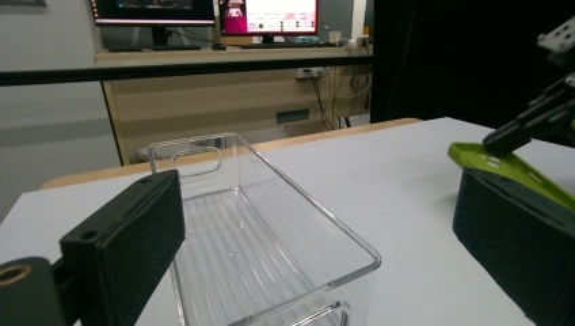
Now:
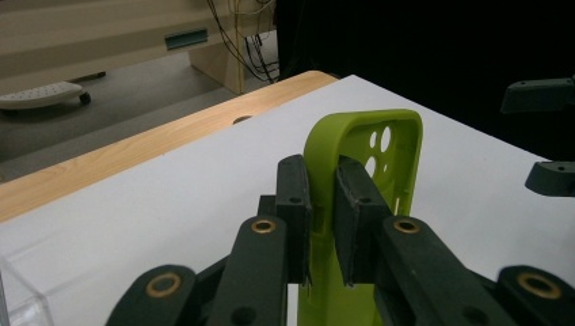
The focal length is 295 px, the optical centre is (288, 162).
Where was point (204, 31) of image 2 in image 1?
[307, 111]
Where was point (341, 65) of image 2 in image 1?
hidden
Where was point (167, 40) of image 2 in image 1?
[278, 114]
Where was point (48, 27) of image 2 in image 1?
[201, 100]
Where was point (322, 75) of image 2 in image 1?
[416, 119]
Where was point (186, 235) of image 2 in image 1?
[323, 176]
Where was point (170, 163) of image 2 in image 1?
[306, 147]
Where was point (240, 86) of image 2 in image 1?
hidden
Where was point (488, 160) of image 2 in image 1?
out of view
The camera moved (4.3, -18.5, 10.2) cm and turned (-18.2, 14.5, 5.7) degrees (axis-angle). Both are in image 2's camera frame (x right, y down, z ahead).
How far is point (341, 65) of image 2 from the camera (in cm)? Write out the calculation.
Same point in image 1: hidden, so can't triangulate
Depth ≈ 157.2 cm
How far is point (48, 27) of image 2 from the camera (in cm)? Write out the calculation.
Same point in image 1: (201, 100)
Lens distortion: small
Corrected for the turn = (201, 100) rotated by (18.2, -14.5, -5.7) degrees = (78, -9)
Parallax in y = -9 - 27 = -36 px
Pixels from centre = -9 - 162 = -171 px
Depth = (focal length · move down - pixels from centre · move ahead) / parallax = (295 · (-18.5) - (-171) · 10.2) / (-36) = (-5457.5 - (-1744.2)) / (-36) = -3713.3 / (-36) = 103.1 cm
